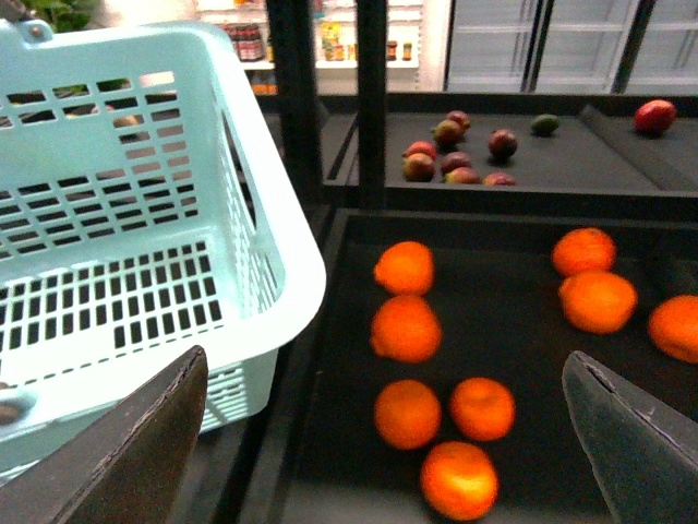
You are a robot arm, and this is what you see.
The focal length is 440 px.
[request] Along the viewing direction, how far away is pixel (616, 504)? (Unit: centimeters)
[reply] Depth: 8.3 centimeters.
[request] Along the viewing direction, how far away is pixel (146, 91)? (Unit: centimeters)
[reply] Depth: 33.3 centimeters.
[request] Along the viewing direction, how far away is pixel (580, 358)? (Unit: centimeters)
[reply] Depth: 9.5 centimeters.
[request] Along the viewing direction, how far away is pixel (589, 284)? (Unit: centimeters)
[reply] Depth: 62.7 centimeters.
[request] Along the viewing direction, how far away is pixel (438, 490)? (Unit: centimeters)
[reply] Depth: 41.3 centimeters.
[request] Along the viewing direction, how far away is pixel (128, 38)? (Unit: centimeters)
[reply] Depth: 30.6 centimeters.
